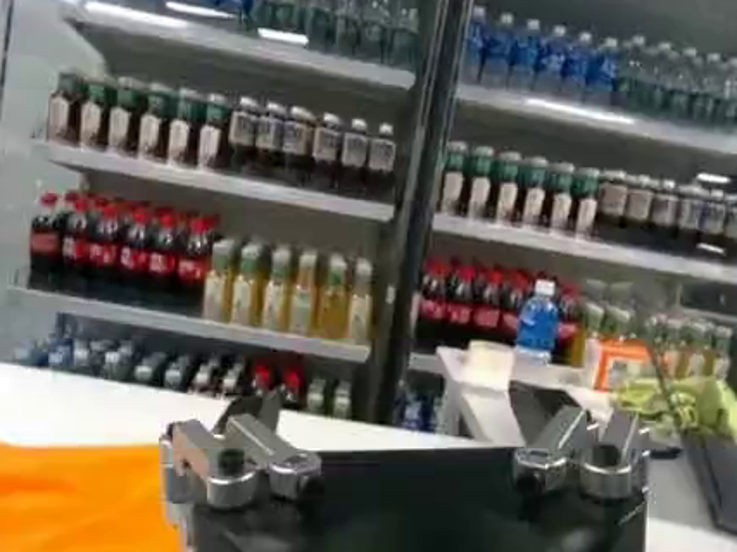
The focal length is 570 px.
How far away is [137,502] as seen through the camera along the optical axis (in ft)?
1.377

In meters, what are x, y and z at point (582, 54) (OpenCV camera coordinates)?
(0.565, -0.583, 1.483)

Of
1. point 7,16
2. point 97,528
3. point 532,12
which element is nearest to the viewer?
point 97,528

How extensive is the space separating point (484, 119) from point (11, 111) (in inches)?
46.34

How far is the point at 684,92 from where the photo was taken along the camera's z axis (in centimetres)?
150.7

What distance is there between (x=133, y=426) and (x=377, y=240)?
121.8cm

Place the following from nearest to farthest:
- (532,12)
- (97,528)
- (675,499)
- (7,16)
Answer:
(97,528) → (675,499) → (7,16) → (532,12)

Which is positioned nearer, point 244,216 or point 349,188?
point 349,188

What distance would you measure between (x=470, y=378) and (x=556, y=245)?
0.553 m

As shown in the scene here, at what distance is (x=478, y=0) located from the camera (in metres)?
1.476

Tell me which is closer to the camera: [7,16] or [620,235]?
[7,16]

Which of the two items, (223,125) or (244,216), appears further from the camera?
(244,216)

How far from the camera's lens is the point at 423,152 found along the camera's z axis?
52.42 inches

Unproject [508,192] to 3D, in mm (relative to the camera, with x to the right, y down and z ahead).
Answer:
(365, -218, 1479)

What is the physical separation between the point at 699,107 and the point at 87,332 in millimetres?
1804

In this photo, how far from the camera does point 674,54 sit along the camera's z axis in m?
1.497

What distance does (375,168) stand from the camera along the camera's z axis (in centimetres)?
147.1

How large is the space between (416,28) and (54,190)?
104.4cm

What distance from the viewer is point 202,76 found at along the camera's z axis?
1675mm

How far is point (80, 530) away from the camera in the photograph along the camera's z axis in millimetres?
373

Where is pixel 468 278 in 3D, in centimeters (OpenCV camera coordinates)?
(26.4, 0.7, 149.6)

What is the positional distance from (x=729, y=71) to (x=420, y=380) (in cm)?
119.8

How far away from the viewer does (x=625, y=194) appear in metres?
1.491
